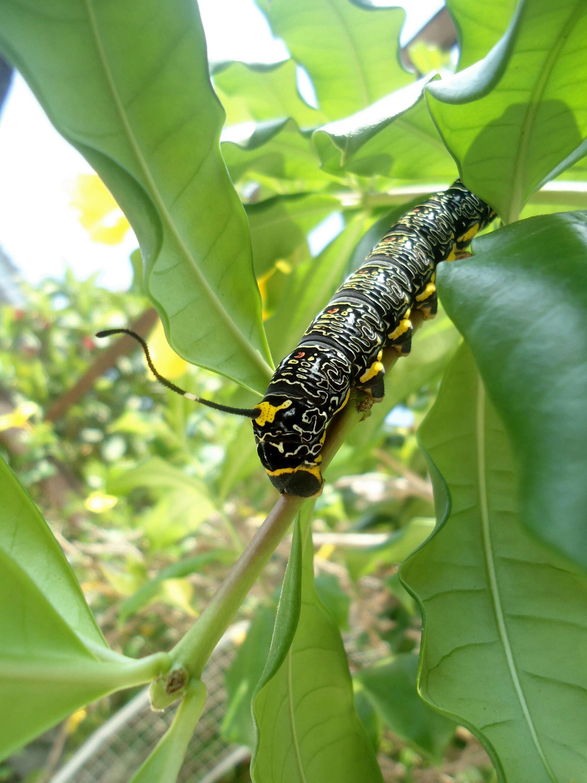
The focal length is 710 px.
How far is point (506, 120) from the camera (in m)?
0.14
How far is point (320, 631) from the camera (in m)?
0.16
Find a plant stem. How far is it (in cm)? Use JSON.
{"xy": [258, 555], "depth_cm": 12.9}
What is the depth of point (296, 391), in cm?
16.5
